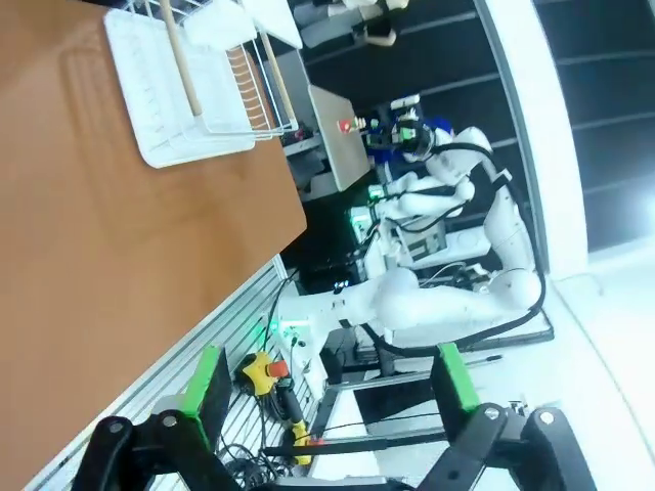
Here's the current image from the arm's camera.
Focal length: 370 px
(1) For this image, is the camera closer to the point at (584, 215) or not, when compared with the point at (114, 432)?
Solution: no
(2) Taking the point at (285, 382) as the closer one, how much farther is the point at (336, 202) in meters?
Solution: 1.20
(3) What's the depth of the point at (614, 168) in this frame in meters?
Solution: 3.66
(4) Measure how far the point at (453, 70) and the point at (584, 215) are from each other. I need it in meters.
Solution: 2.52
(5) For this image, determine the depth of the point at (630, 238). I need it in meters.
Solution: 3.90
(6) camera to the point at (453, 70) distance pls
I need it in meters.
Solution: 4.02
